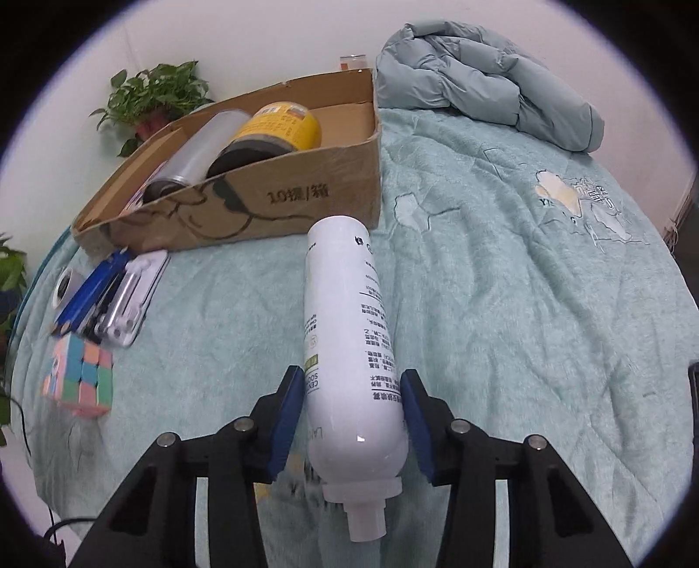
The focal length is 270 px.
Which sits in front relative to the camera, the spot at pixel <350, 81> or the spot at pixel <294, 262>?
Should be the spot at pixel <294, 262>.
Which is closest to the camera between the spot at pixel <165, 140> and the spot at pixel <198, 364>?
It's the spot at pixel <198, 364>.
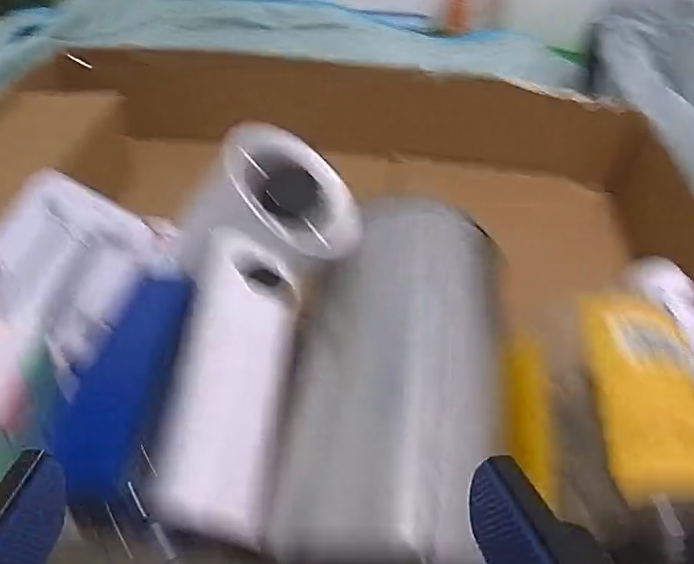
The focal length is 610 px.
Which sits in front relative to the camera, the spot at pixel <649, 143> or the spot at pixel <367, 150>?
Should be the spot at pixel <649, 143>.
Which is closest to the camera between the spot at pixel <283, 17> and the spot at pixel <393, 171>?
It's the spot at pixel <393, 171>.
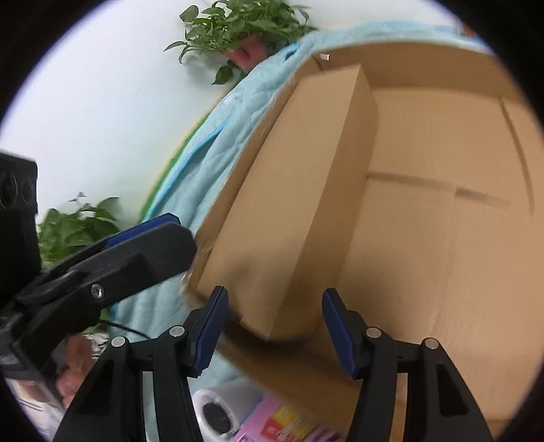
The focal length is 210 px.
Which sits in front relative to the camera, the spot at pixel <383, 342> or the spot at pixel <285, 298>?
Should be the spot at pixel <383, 342>.
Which is closest to the camera between the spot at pixel <181, 62> and the spot at pixel <299, 334>?
It's the spot at pixel <299, 334>.
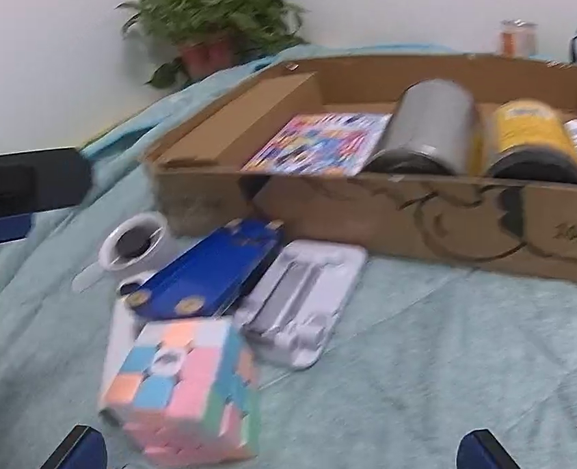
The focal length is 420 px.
Which sits in front relative to the camera, the spot at pixel <435, 276> or the spot at pixel <267, 340>?
Should be the spot at pixel <267, 340>.
Which is closest to the camera between the spot at pixel <510, 282> and the spot at pixel <241, 426>?
It's the spot at pixel <241, 426>.
